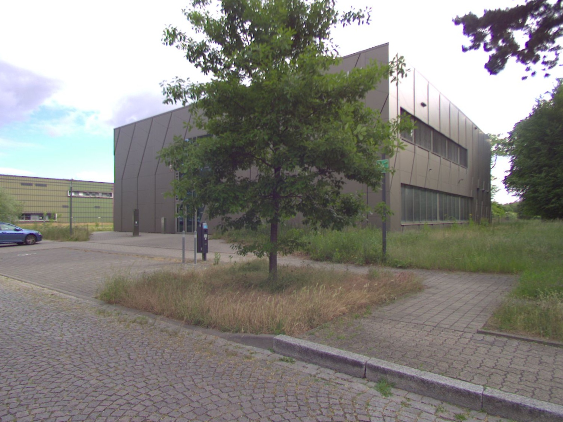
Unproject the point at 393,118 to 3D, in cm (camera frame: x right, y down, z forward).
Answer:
(217, -174, 736)

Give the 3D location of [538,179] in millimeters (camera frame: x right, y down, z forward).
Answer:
(26805, -3195, 40772)

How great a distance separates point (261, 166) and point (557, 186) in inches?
1792

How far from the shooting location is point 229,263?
11.1m

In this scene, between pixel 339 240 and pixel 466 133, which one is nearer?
pixel 339 240

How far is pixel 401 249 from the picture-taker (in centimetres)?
1268

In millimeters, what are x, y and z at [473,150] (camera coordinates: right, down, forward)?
(17587, -5397, 35410)

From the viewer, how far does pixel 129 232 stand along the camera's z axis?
33.6 m

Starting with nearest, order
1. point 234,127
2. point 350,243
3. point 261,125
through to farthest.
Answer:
point 261,125 → point 234,127 → point 350,243

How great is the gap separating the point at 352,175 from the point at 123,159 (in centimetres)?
3236

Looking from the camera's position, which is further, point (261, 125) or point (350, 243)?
point (350, 243)

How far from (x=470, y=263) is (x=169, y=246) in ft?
46.1

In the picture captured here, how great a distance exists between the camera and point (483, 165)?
3972 centimetres

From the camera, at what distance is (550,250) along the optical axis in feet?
42.2

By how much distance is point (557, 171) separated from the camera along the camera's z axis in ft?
134

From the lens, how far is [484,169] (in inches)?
1561

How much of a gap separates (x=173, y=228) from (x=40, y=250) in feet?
38.5

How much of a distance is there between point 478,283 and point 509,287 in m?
0.65

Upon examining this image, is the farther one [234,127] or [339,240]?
[339,240]

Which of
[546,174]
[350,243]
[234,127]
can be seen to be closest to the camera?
[234,127]

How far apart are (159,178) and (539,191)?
4240 cm

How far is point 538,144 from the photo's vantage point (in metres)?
42.0

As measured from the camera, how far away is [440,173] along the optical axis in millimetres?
26338
